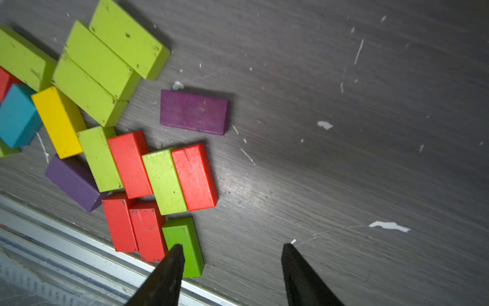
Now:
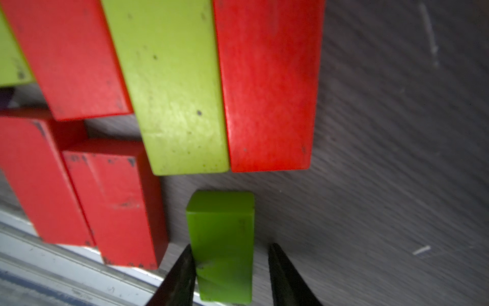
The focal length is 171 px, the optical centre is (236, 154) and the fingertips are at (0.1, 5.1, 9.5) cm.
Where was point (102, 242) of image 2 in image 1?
[141, 248]
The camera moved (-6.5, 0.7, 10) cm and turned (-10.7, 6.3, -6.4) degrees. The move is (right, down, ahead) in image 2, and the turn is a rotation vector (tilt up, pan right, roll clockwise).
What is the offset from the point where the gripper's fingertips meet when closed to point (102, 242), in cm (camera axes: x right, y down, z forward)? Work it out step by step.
In image 1: (141, 248)
Lens distortion: small, but non-square pixels can throw off triangulation
Depth by eye ≈ 8.0 cm
Right of the camera ≈ -6.3 cm
Down from the camera ≈ 3.8 cm
From the fingertips = (right, down, depth) - fingertips = (-6.3, 3.8, 8.0) - (0.1, 5.1, 9.5) = (-6.4, -1.3, -1.5) cm
Between the fingers? no
